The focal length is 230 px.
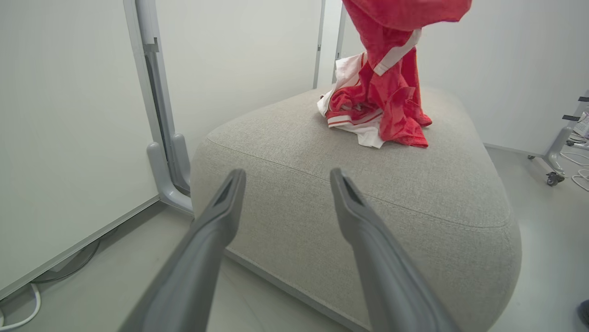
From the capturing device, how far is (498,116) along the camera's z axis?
1.116 meters

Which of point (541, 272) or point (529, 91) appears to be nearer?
point (541, 272)

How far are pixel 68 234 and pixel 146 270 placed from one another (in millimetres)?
187

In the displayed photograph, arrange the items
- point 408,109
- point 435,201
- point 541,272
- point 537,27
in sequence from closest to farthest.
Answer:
point 435,201 < point 408,109 < point 541,272 < point 537,27

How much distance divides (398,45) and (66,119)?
1.985ft

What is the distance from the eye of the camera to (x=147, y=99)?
56.4 cm

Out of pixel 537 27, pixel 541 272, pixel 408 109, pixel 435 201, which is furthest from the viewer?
pixel 537 27

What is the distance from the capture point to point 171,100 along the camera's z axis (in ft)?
2.057

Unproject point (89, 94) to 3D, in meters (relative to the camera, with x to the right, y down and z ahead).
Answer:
(-0.427, -0.135, 0.449)

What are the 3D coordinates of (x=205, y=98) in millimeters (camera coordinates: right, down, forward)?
(-292, -198, 731)

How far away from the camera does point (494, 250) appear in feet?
0.800

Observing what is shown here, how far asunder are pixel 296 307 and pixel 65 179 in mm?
558

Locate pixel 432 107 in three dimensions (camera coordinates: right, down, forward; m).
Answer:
(0.367, -0.137, 0.592)

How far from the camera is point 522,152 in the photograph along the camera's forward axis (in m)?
1.157

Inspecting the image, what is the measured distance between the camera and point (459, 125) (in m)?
0.496

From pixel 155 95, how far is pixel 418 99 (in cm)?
62.3

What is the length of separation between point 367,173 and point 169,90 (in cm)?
57.5

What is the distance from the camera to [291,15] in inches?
40.49

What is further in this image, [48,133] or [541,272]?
[541,272]

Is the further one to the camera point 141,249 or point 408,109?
point 141,249

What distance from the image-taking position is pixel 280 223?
35.2 cm

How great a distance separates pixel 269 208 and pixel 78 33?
49.6 centimetres

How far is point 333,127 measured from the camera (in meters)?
0.416
